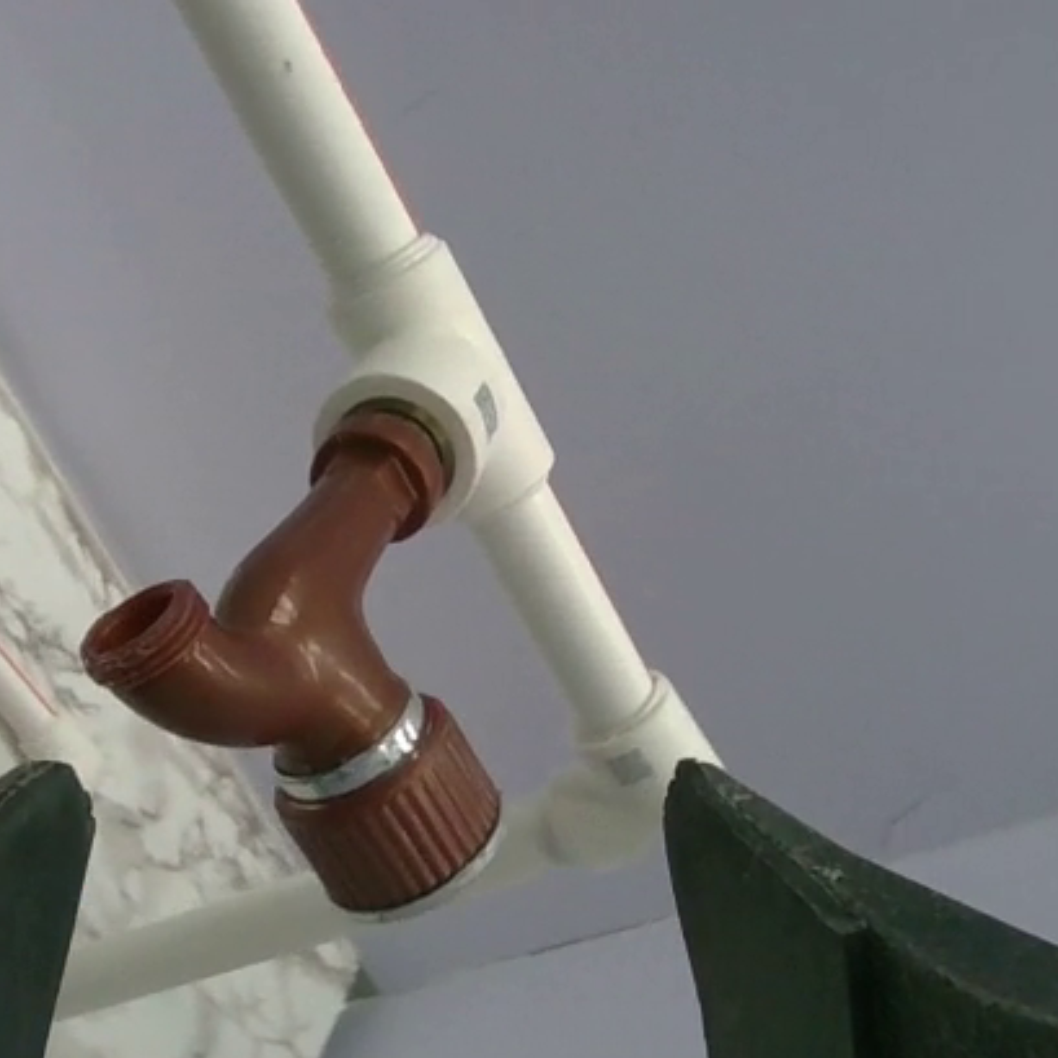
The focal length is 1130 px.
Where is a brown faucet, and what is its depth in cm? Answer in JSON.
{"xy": [254, 671], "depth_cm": 17.4}
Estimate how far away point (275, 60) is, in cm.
23.3
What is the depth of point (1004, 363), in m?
0.583
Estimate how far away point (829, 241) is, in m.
0.580
